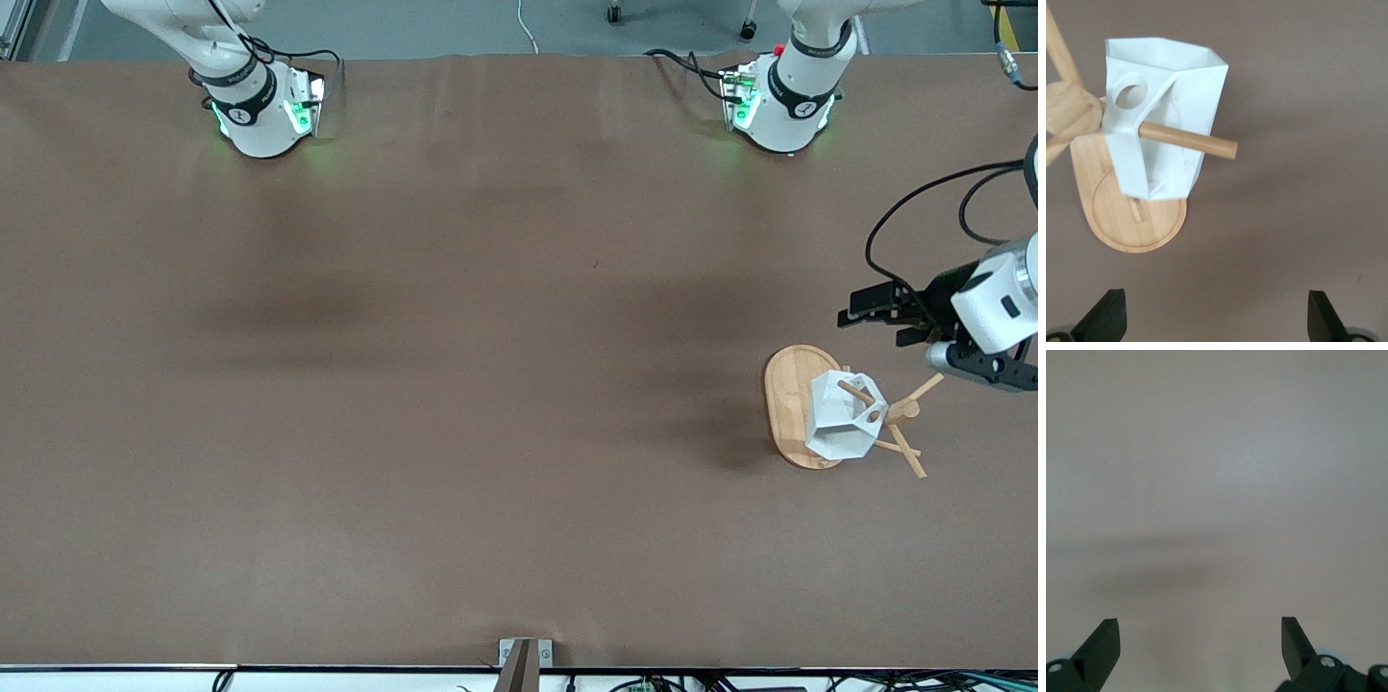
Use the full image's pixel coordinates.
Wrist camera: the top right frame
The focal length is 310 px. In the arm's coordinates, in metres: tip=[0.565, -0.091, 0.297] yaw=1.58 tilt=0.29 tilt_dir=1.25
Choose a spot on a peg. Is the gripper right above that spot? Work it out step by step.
Peg: at (1191, 139)
Spot straight below the gripper: (1173, 201)
Offset right in the picture ≈ -0.006 m (as if seen from straight overhead; perspective puts the point's pixel right of the landing spot)
Offset up in the picture ≈ 0.089 m
Picture right, in the arm's axes = (cos(yaw), sin(yaw)) = (cos(1.58), sin(1.58)) = (-0.009, 1.000)
Picture up, in the arm's axes = (-sin(yaw), cos(yaw)) = (-1.000, -0.009)
Move = offset right * picture right + offset up * picture up = -0.006 * (-0.009, 1.000) + 0.089 * (-1.000, -0.009) = (-0.089, -0.007) m
New position = tip + move = (0.565, -0.091) + (-0.089, -0.007) = (0.476, -0.098) m
Length of the move = sqrt((-0.089)^2 + (-0.007)^2) = 0.089 m
Lined up (within 0.02 m)? 0.089 >= 0.02, so no
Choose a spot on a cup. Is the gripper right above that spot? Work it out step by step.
Cup: at (1166, 117)
Spot straight below the gripper: (1173, 201)
Offset right in the picture ≈ -0.017 m
Offset up in the picture ≈ 0.101 m
Picture right, in the arm's axes = (cos(yaw), sin(yaw)) = (cos(1.58), sin(1.58)) = (-0.009, 1.000)
Picture up, in the arm's axes = (-sin(yaw), cos(yaw)) = (-1.000, -0.009)
Move = offset right * picture right + offset up * picture up = -0.017 * (-0.009, 1.000) + 0.101 * (-1.000, -0.009) = (-0.101, -0.018) m
New position = tip + move = (0.565, -0.091) + (-0.101, -0.018) = (0.464, -0.109) m
Length of the move = sqrt((-0.101)^2 + (-0.018)^2) = 0.103 m
Lined up (within 0.02 m)? 0.103 >= 0.02, so no
